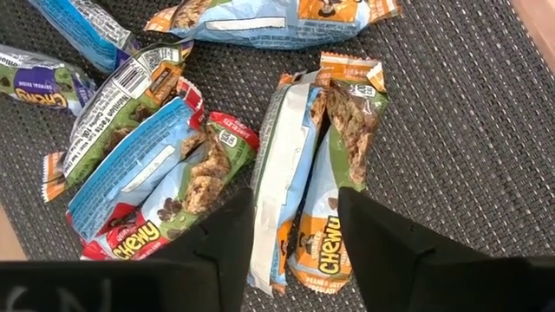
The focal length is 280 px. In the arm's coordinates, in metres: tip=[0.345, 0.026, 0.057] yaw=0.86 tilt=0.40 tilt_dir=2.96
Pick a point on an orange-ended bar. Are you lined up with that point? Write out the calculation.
Orange-ended bar: pixel (342, 147)
Going straight down, the gripper lands at: (313, 186)
Offset right in the image ≈ 0.016 m
Offset up in the image ≈ 0.022 m
Image right, in the arm's axes = (cos(yaw), sin(yaw)) = (cos(0.86), sin(0.86)) = (0.652, 0.758)
Image up, in the arm's axes = (-sin(yaw), cos(yaw)) = (-0.758, 0.652)
Move = offset right × image right + offset up × image up = 0.016 × (0.652, 0.758) + 0.022 × (-0.758, 0.652) = (-0.006, 0.026) m
New position = tip + move = (0.345, 0.026) + (-0.006, 0.026) = (0.339, 0.052) m
Distance to move = √((-0.006)² + 0.026²) = 0.027 m
Lined up (within 0.02 m)? 0.027 ≥ 0.02, so no
